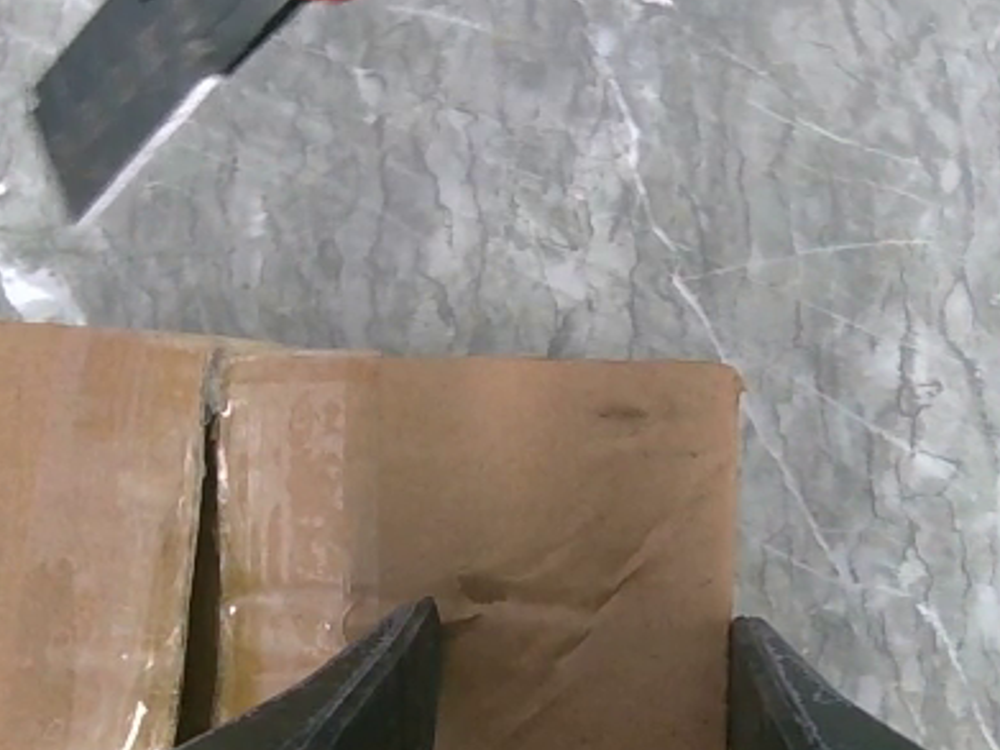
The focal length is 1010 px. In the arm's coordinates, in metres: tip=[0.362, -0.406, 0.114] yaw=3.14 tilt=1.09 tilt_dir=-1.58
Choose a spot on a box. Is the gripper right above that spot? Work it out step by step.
Box: pixel (93, 538)
Spot straight below the gripper: (586, 637)
Gap right in the image ≈ -0.073 m
Gap up in the image ≈ 0.013 m
Image right, in the arm's axes = (cos(yaw), sin(yaw)) = (cos(3.14), sin(3.14)) = (-1.000, 0.002)
Image up, in the arm's axes = (-sin(yaw), cos(yaw)) = (-0.002, -1.000)
Move = gap right * image right + gap up * image up = -0.073 * (-1.000, 0.002) + 0.013 * (-0.002, -1.000) = (0.073, -0.013) m
Goal = tip + move = (0.362, -0.406) + (0.073, -0.013) = (0.435, -0.419) m
Distance to move = sqrt(0.073^2 + (-0.013)^2) = 0.074 m
Lined up (within 0.02 m)? 0.074 >= 0.02, so no
